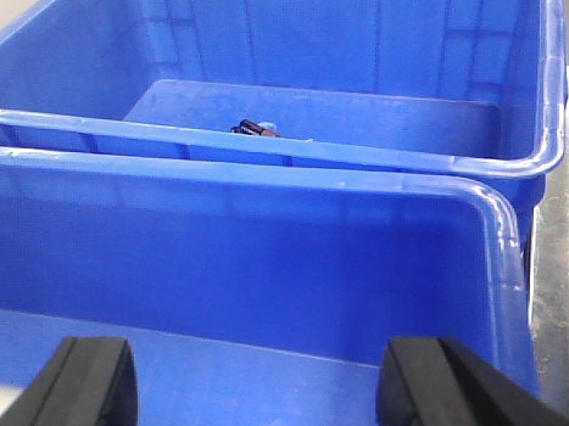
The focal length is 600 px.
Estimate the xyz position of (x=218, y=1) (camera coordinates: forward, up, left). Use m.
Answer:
(0.633, 0.220, 0.069)

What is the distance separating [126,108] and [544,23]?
1.367 ft

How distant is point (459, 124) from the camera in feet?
1.987

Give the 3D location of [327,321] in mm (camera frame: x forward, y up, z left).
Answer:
(390, -70, -27)

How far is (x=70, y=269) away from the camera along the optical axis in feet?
1.358

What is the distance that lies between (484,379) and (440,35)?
21.38 inches

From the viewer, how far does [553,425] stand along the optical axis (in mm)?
86

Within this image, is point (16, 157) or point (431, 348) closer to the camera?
point (431, 348)

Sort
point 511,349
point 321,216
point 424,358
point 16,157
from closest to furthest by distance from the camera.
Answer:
1. point 424,358
2. point 511,349
3. point 321,216
4. point 16,157

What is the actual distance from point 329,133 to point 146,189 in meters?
0.308

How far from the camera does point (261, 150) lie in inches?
13.69

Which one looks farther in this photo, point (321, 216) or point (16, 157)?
point (16, 157)

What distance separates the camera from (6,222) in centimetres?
39.3

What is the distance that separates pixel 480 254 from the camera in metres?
0.282

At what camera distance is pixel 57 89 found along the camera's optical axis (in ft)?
1.797

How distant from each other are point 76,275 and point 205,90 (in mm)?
334

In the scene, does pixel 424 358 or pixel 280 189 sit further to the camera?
pixel 280 189

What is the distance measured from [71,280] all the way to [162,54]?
35.3 cm

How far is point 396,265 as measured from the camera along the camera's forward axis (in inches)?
13.45

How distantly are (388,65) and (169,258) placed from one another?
352mm

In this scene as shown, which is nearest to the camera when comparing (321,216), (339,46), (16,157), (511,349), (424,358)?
(424,358)

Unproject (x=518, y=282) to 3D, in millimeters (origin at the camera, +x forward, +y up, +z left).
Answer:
(260, -29, -97)

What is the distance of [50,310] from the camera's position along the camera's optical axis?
45.8 cm
